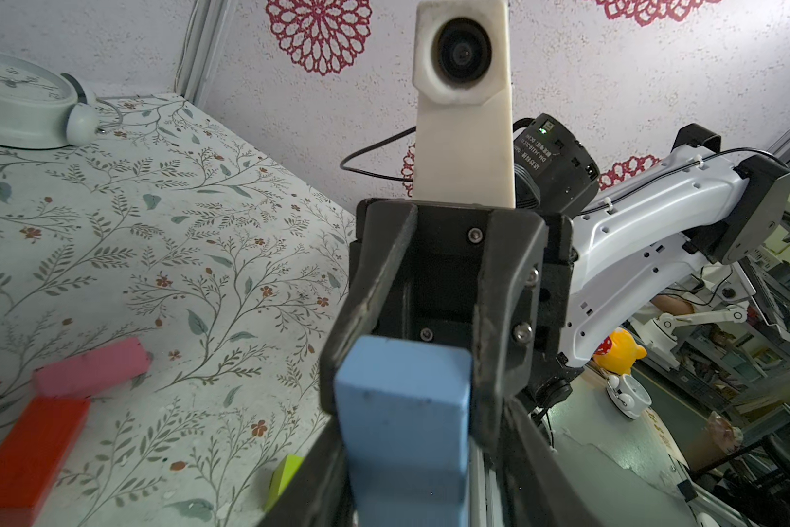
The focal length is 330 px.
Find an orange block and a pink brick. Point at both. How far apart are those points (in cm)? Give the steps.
Orange block: pixel (57, 416), depth ≈ 22.3 cm
Pink brick: pixel (77, 377), depth ≈ 24.7 cm
Gap in the image plane ≈ 2.0 cm
Depth gap = 24.7 − 22.3 = 2.4 cm
Total distance = √(gap in the image plane² + depth gap²) = √(2.0² + 2.4²) = 3.1 cm
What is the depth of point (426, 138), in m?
0.146
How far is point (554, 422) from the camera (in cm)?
54.6
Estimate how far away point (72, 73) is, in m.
0.466
